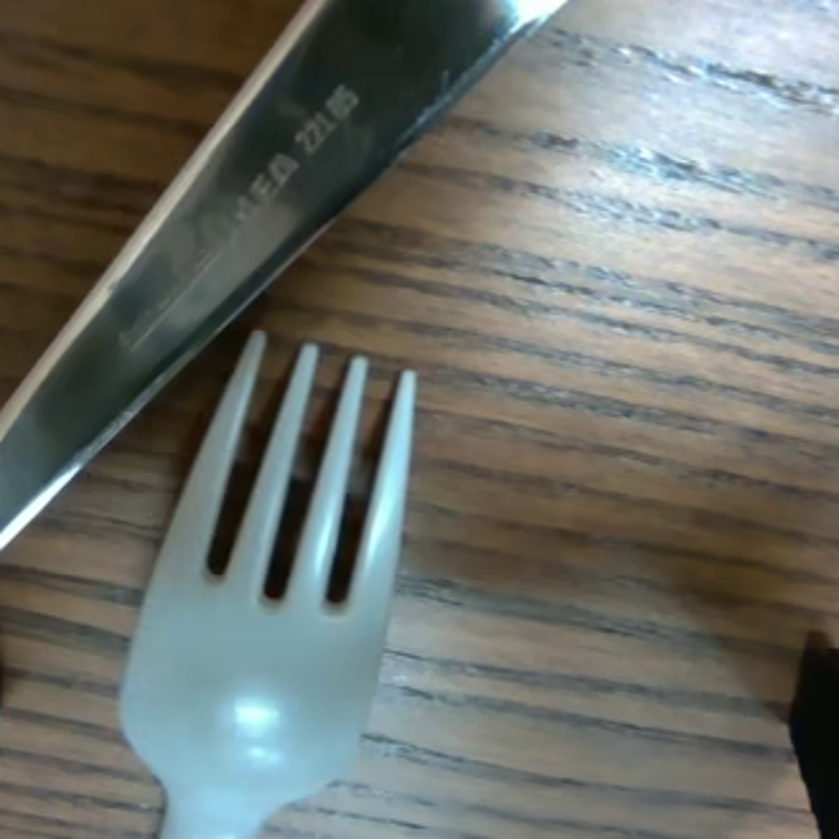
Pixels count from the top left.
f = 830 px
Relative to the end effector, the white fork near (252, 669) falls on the left.
